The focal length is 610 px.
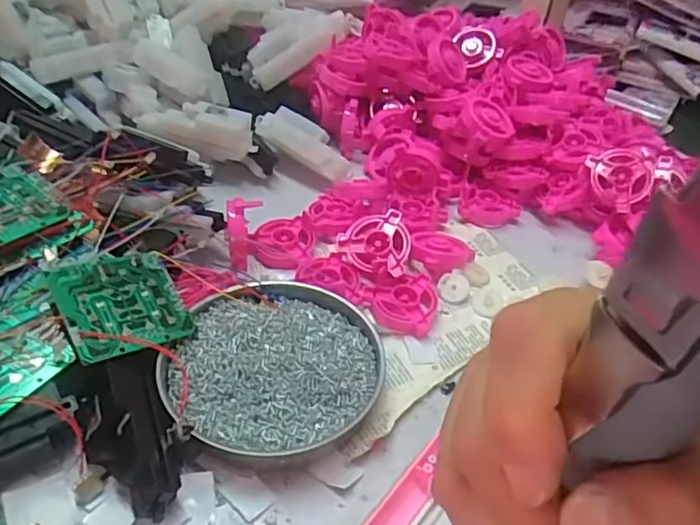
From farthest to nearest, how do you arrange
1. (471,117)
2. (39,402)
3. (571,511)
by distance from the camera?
(471,117) > (39,402) > (571,511)

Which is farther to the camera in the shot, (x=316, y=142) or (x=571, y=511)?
(x=316, y=142)

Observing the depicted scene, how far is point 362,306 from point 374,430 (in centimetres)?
10.1

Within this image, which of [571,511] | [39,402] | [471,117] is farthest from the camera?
[471,117]

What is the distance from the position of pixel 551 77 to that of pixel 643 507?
526 millimetres

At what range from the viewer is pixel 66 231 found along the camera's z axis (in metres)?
0.403

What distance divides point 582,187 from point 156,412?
1.265ft

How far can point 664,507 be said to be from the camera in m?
0.136

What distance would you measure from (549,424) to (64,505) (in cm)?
28.1

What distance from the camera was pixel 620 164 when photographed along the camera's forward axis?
0.509 m

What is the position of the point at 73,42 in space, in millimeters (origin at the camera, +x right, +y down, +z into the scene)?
(-276, -220, 611)

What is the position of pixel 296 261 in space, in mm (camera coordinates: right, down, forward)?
(-42, -1, 471)

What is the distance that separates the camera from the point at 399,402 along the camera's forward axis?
38.6cm

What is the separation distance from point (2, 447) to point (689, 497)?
310 millimetres

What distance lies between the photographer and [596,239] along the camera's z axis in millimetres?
504

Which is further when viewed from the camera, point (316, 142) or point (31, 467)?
point (316, 142)

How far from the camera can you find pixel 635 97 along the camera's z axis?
27.60 inches

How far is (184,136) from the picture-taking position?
1.720 ft

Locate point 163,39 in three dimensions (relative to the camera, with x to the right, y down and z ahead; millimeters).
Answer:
(-183, -219, 601)

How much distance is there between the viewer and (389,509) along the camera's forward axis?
302 millimetres

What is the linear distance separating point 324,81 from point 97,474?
0.395 metres

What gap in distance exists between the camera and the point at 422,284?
18.04 inches
